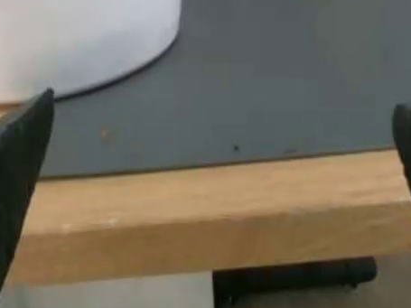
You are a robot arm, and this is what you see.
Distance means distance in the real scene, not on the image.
Distance of the spot at <104, 128> relative to the spot at <125, 212>? Reply in plain English.
That's roughly 2.4 in.
Please tell me the depth of the spot at <104, 128> as seen from the camera. Reply in plain English.
10.2 in or so.
Estimate the true distance between the spot at <92, 127> and the spot at <104, 102>. Reply in plain English.
1.0 in or so.
depth from camera for the spot at <104, 102>
Reply in plain English.
Maybe 11.2 in.
If you measured straight from the spot at <357, 53> to the spot at <61, 90> with a ruler, what would you get? Reply in plain English.
About 8.1 in, straight-line.
